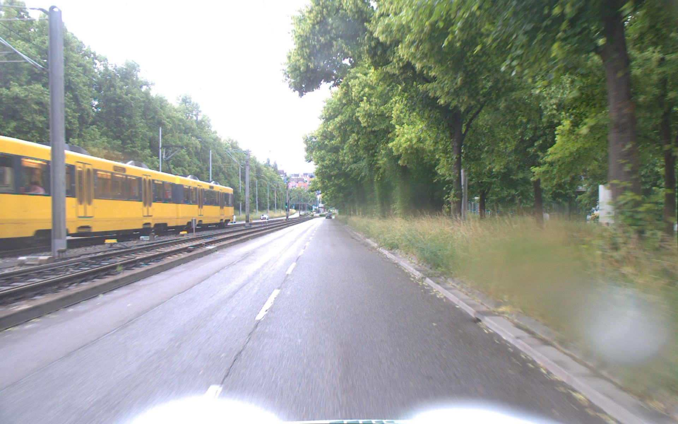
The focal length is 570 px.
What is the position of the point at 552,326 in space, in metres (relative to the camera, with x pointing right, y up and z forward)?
(2.40, -1.30, 6.61)

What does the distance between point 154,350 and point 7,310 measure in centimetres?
329

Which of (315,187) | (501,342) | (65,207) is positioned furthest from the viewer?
(315,187)

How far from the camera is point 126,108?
59624 millimetres

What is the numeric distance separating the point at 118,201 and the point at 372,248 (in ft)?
38.3

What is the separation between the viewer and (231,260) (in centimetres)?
1704

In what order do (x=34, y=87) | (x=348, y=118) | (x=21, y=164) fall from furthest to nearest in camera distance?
1. (x=34, y=87)
2. (x=348, y=118)
3. (x=21, y=164)

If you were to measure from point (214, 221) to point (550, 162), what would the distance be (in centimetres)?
2860

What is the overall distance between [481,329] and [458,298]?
7.50 ft

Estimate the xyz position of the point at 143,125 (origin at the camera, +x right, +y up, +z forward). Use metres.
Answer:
(-21.53, 8.48, 61.01)

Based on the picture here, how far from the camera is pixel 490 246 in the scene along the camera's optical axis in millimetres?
10374

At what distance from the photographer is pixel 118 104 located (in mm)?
59411

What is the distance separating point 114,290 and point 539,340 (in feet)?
25.2

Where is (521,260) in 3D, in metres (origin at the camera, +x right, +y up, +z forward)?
(3.10, -0.86, 10.00)

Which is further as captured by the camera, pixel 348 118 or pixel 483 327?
pixel 348 118

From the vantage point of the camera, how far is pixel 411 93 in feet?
62.9

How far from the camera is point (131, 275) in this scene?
1163cm

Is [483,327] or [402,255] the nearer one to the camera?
[483,327]

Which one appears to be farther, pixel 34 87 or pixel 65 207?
pixel 34 87

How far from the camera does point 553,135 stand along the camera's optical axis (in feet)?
77.3

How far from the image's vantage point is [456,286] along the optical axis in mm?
11030

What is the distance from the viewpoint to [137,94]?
6073 cm

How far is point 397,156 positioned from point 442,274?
48.5 ft
